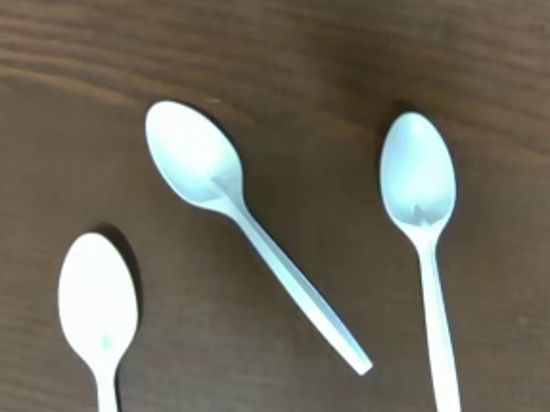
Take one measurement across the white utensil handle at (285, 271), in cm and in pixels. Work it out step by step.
Real size ≈ 10.4 cm
Edges: (233, 207), (366, 370)
Size in pixels = √((366 - 233)² + (370 - 207)²) = 210 px
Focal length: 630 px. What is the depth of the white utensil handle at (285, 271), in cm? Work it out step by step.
Distance from the camera = focal length × real size / size in pixels = 630 × 10.4 / 210 = 31.2 cm
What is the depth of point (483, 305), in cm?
31.1
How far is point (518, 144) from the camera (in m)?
0.33
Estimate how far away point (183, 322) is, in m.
0.31
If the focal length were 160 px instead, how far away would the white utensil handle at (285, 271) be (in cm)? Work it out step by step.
Distance from the camera = focal length × real size / size in pixels = 160 × 10.4 / 210 = 7.9 cm
